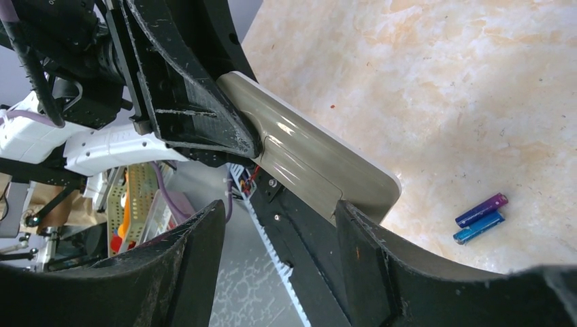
The batteries at (x=482, y=219): nearer than 11 centimetres to the end effector's fingertips? Write 1 for yes and 0 for no.
0
The battery cover at (x=299, y=170): nearer than 4 centimetres to the end effector's fingertips? Write 1 for yes and 0 for no.
1
